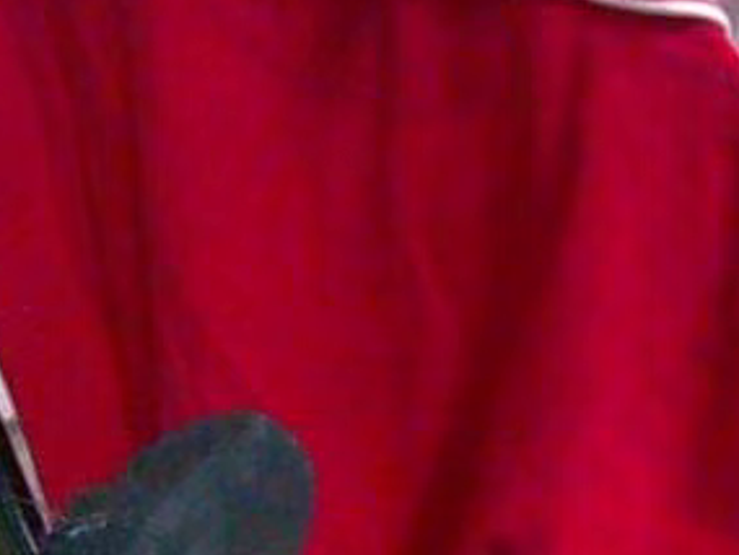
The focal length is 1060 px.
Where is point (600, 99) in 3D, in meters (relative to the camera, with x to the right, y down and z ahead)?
(0.068, -0.052, 0.308)

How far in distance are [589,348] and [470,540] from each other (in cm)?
10.5

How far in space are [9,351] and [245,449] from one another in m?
0.412

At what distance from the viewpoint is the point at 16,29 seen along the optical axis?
411 mm

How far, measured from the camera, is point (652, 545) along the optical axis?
1.230 feet

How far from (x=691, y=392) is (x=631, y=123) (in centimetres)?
9.9

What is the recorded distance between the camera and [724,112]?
0.992 feet

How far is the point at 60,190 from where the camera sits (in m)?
0.438

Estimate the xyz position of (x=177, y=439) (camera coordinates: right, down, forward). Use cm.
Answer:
(-1.5, 1.3, 8.7)

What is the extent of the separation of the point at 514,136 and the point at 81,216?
193mm

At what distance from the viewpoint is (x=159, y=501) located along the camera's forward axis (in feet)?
0.257

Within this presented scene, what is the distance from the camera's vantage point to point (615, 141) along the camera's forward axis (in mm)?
312

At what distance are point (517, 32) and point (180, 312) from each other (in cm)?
17.3

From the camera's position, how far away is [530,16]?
12.10 inches

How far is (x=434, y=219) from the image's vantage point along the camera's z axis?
1.174ft

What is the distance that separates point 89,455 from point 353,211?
0.196m

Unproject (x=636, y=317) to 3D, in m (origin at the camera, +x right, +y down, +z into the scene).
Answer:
(0.087, 0.013, 0.335)

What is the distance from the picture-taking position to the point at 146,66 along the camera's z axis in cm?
37.7
